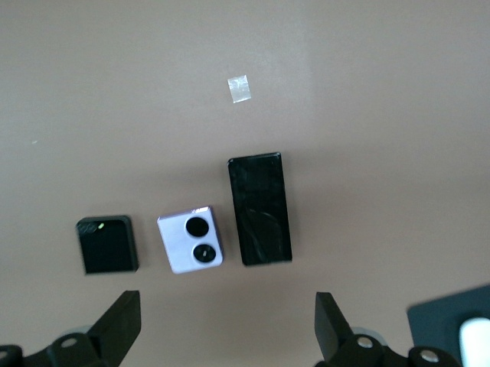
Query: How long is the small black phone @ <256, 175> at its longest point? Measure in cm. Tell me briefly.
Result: The length of the small black phone @ <256, 175> is about 15.4cm.
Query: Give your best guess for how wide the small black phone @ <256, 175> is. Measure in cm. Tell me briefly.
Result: A grasp on the small black phone @ <256, 175> requires a jaw opening of about 7.1cm.
